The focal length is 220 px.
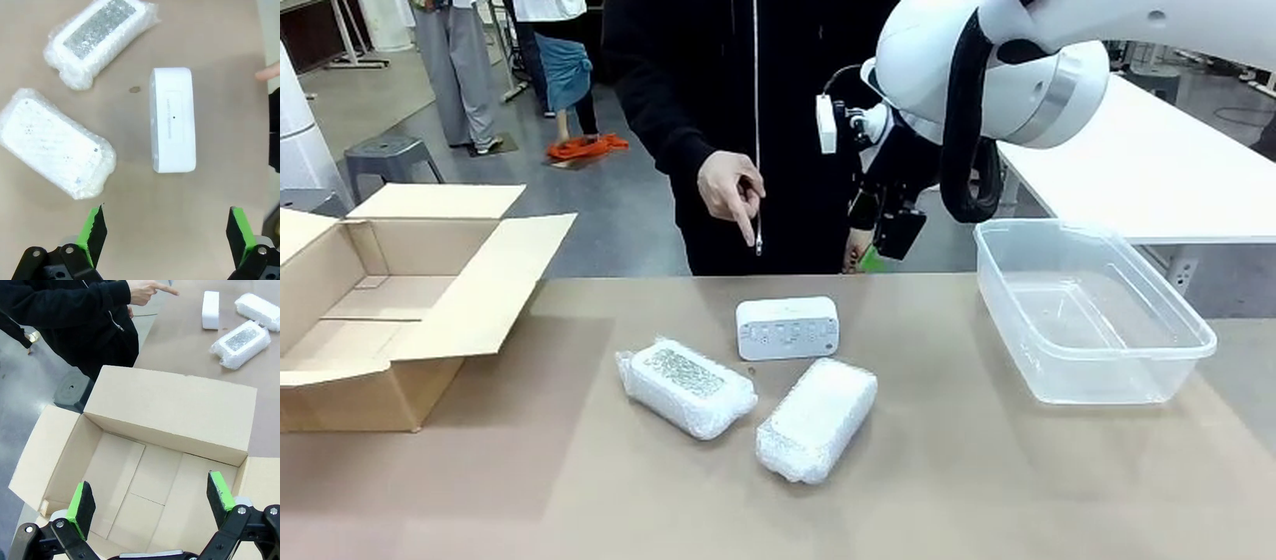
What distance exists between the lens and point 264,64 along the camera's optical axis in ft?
1.190

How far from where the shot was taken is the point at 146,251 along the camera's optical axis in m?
0.330

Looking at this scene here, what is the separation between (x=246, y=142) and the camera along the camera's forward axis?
35.3 centimetres

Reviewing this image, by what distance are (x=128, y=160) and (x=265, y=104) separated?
26.0cm

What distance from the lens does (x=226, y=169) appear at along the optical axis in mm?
347

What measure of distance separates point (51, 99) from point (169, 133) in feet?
0.602

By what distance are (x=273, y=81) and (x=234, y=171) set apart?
1.374m

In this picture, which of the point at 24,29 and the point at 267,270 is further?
the point at 24,29

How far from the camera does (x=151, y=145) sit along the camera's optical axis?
1.091 ft

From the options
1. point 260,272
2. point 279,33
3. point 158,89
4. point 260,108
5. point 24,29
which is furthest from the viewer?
point 279,33

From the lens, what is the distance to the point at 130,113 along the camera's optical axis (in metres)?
0.332

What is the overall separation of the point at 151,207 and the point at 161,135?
125mm

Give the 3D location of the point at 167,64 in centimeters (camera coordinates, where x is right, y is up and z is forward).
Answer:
(4.2, 11.9, 34.0)

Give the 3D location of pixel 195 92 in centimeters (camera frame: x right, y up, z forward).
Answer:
(8.6, 7.6, 34.4)

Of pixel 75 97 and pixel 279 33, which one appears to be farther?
pixel 279 33

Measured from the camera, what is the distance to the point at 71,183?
0.269 m

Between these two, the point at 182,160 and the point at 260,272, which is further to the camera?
the point at 182,160

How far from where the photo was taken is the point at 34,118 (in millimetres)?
265

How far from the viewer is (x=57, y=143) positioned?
0.268 m

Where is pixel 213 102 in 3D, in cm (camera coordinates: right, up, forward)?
(11.7, 6.1, 34.7)

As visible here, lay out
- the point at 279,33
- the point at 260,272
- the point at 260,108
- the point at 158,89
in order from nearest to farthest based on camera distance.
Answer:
1. the point at 260,272
2. the point at 158,89
3. the point at 260,108
4. the point at 279,33

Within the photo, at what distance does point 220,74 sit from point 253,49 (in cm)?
9.7

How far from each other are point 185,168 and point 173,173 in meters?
0.068
